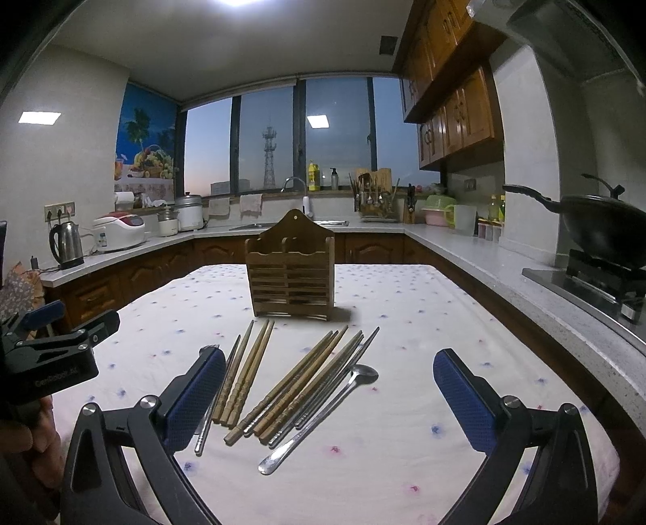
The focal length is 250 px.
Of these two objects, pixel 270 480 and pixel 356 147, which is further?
pixel 356 147

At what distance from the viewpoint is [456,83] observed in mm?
888

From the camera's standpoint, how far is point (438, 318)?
0.395 metres

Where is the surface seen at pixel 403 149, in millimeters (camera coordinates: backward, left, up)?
(-1899, -648, 1118)

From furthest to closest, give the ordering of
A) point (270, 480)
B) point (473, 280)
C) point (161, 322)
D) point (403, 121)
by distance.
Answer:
point (403, 121), point (473, 280), point (161, 322), point (270, 480)

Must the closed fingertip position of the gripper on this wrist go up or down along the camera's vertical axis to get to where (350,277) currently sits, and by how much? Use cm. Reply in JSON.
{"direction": "up", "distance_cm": 3.7}

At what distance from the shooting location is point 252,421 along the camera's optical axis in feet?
0.650

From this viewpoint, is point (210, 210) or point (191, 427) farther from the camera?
point (210, 210)

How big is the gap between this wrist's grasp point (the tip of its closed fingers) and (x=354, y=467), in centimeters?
11.6

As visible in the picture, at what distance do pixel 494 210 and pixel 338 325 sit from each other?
117.5cm

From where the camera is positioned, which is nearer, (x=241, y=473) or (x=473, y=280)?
(x=241, y=473)

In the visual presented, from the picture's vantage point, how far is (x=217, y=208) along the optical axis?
202.1 centimetres

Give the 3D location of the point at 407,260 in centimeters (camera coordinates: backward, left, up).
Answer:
(-136.8, -44.8, 9.8)

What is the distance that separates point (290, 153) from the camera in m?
2.029

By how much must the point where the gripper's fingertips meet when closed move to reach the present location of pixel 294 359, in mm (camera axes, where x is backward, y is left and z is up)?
(-177, 46, -68)

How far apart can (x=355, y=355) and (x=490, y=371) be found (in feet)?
0.582

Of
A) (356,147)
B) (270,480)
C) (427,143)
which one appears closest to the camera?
(270,480)

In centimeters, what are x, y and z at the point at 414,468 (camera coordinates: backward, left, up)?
(-14.3, -6.7, -14.9)

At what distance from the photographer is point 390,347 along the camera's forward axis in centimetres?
32.3

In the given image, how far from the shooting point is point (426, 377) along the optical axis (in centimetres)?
25.5

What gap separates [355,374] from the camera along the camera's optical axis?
0.273 meters

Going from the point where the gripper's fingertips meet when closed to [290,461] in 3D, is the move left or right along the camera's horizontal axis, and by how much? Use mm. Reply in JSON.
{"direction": "left", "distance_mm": 32}

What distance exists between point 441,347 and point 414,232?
41.93 inches

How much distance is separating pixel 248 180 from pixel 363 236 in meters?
1.340

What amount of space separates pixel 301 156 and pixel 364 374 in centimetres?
213.6

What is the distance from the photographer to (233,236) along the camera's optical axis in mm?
1529

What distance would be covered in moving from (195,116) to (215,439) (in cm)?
290.7
